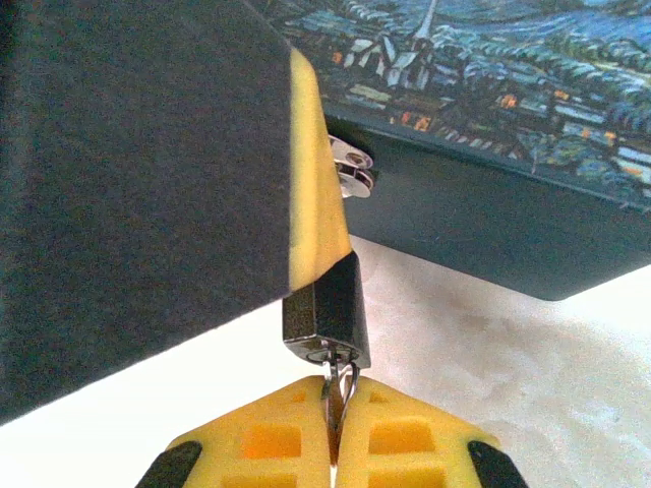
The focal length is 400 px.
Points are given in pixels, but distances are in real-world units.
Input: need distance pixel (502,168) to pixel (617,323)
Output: Close to 3.8 inches.
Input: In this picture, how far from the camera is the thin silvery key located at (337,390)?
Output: Depth: 3.2 inches.
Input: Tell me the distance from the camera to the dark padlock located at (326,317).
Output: I'd say 3.1 inches.
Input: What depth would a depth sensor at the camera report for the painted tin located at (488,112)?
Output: 3.0 inches, roughly.
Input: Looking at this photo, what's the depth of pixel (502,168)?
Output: Close to 2.9 inches.
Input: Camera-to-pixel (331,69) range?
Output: I'd estimate 3.5 inches.
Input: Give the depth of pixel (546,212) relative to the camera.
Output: I'd say 3.2 inches.
